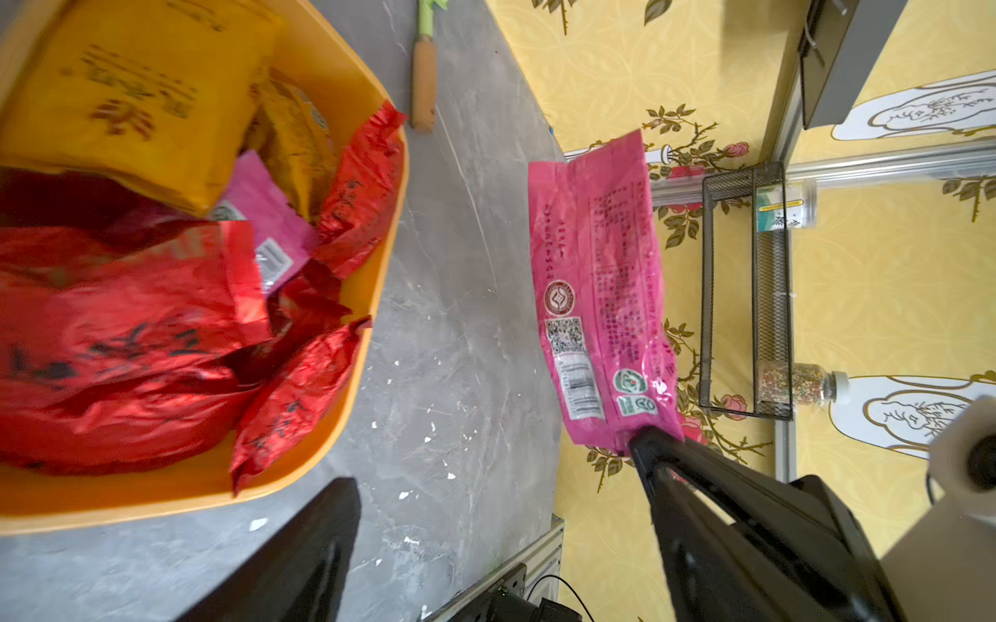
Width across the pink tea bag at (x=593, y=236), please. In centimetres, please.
5.3 cm
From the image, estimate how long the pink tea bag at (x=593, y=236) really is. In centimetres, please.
13.2 cm
